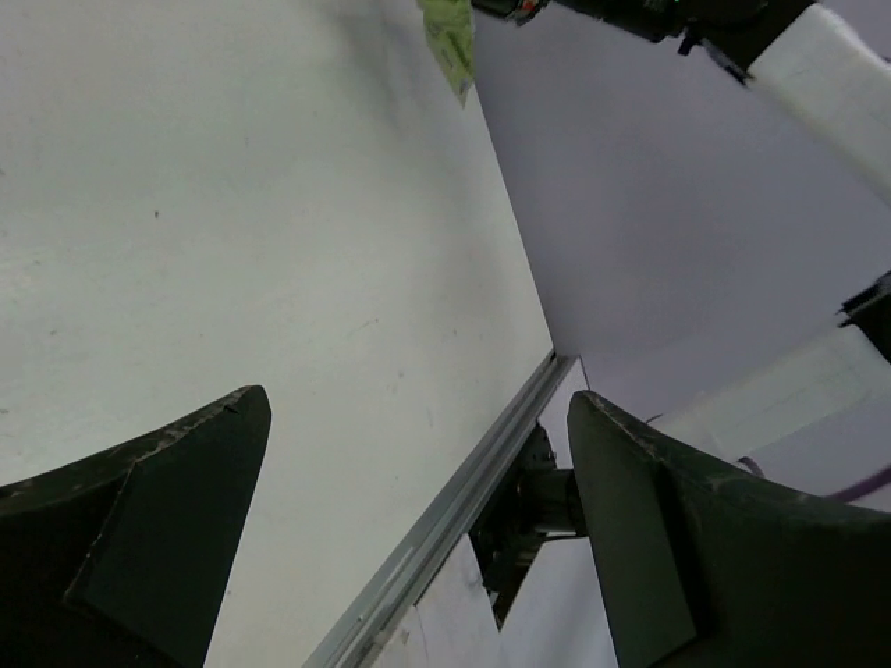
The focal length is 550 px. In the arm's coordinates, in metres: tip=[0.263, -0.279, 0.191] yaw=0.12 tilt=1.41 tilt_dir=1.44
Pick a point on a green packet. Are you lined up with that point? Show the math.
Green packet: pixel (450, 27)
Going straight down, the gripper lands at: (87, 457)
Offset right in the image ≈ 0.141 m
Offset up in the image ≈ 0.349 m
Image right, in the arm's axes = (cos(yaw), sin(yaw)) = (cos(0.12), sin(0.12)) = (0.993, 0.120)
Image up, in the arm's axes = (-sin(yaw), cos(yaw)) = (-0.120, 0.993)
Move = offset right × image right + offset up × image up = 0.141 × (0.993, 0.120) + 0.349 × (-0.120, 0.993) = (0.098, 0.363) m
Target = tip + move = (0.263, -0.279) + (0.098, 0.363) = (0.361, 0.084) m
Distance to move = √(0.098² + 0.363²) = 0.376 m
Lined up (within 0.02 m)? 0.376 ≥ 0.02, so no
